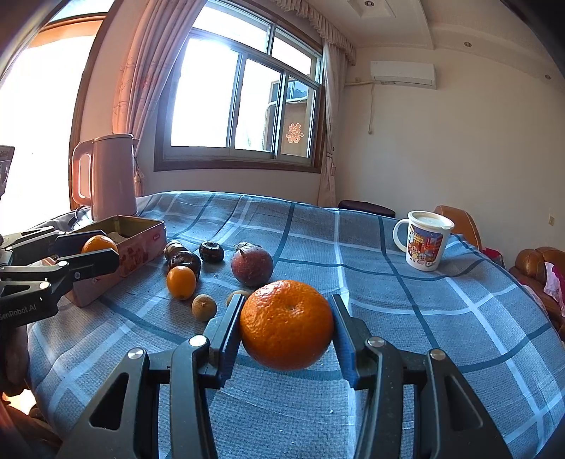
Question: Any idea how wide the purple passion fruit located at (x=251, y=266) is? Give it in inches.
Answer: 2.0 in

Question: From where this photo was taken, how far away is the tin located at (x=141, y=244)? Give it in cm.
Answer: 26.4 cm

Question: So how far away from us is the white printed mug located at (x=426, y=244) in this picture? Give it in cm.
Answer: 33.1 cm

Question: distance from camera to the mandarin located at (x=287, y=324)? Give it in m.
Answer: 0.085 m

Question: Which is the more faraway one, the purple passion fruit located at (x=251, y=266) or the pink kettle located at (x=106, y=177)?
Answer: The pink kettle

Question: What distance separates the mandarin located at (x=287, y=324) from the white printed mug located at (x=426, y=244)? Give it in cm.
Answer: 35.4 cm

